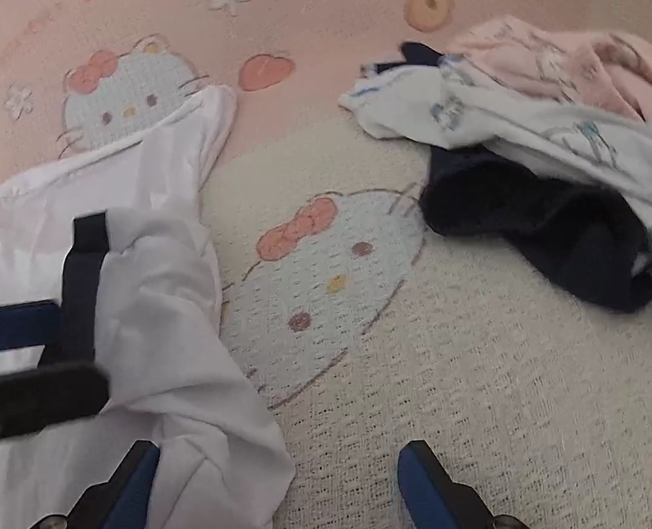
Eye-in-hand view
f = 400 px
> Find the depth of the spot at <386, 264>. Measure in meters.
~0.188 m.
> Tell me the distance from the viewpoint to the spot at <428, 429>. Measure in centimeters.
~12.5 cm.
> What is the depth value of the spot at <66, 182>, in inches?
~15.3 in.
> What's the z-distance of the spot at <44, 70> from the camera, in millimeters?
~390 mm.
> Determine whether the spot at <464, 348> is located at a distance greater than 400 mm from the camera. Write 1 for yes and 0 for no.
0
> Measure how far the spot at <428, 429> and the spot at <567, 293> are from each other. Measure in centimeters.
~8.7 cm.
